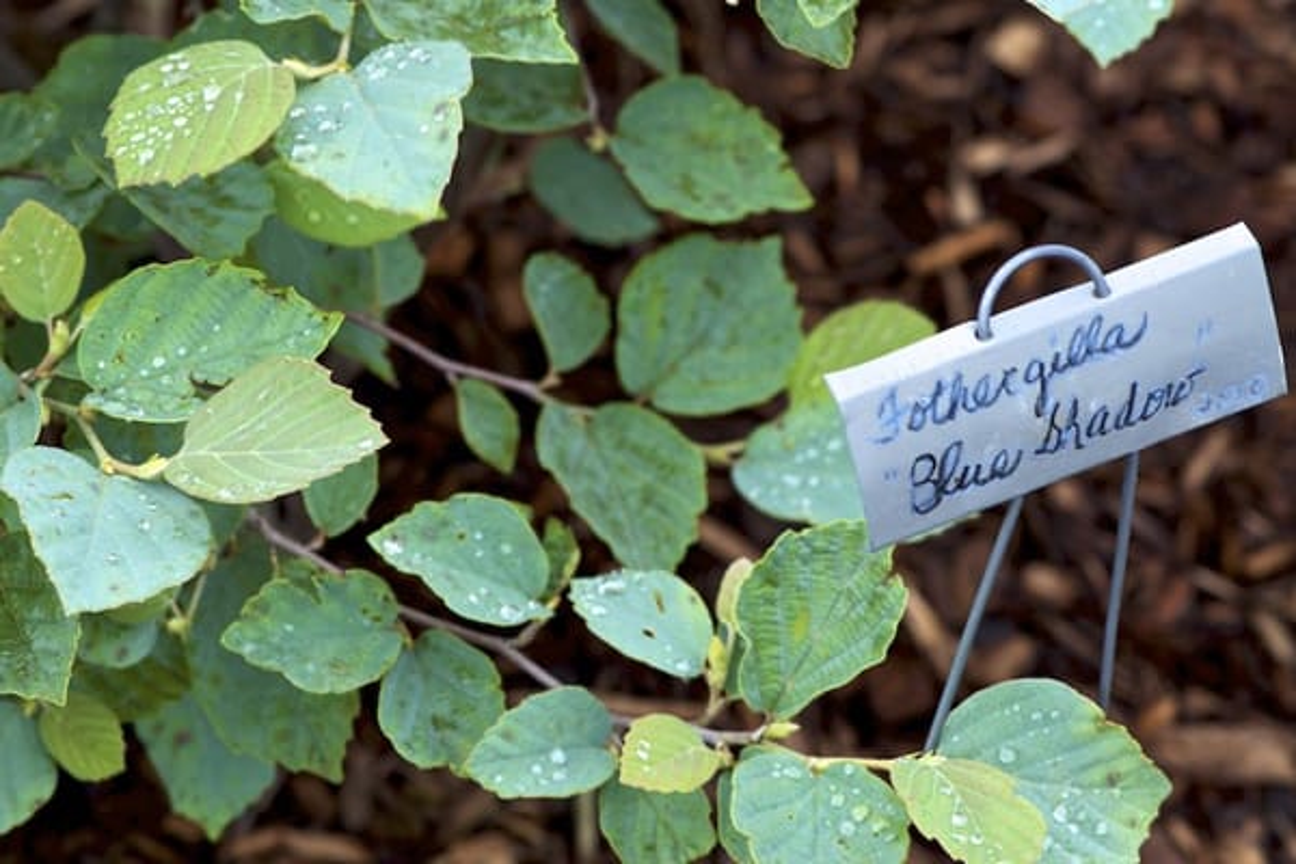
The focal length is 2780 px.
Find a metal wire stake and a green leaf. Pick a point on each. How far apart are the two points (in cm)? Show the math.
Metal wire stake: at (1117, 582), depth ≈ 58.5 cm
Green leaf: at (189, 335), depth ≈ 53.6 cm
Gap across the image ≈ 19.4 cm
Depth gap = 58.5 − 53.6 = 4.9 cm
Total distance = √(gap across the image² + depth gap²) = √(19.4² + 4.9²) = 20.0 cm
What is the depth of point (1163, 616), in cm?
89.6
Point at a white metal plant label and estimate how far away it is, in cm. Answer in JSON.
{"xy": [1061, 385], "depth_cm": 53.4}
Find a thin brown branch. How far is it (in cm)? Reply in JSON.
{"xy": [448, 361], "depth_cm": 69.5}
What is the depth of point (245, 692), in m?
0.630
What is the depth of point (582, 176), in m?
0.790
